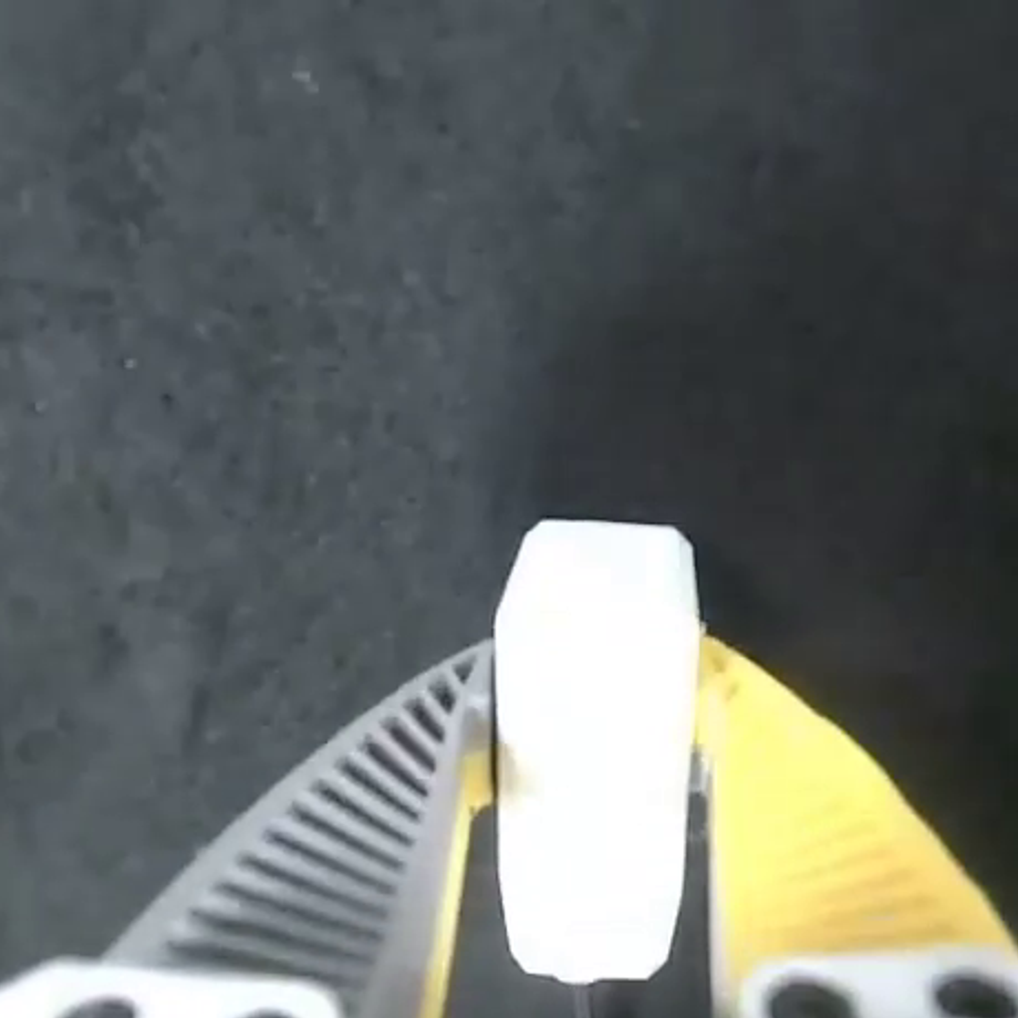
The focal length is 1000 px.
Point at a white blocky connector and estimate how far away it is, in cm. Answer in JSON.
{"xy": [598, 614], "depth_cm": 10.7}
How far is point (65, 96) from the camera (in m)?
0.110
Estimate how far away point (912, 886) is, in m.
0.090
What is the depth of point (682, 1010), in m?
0.157
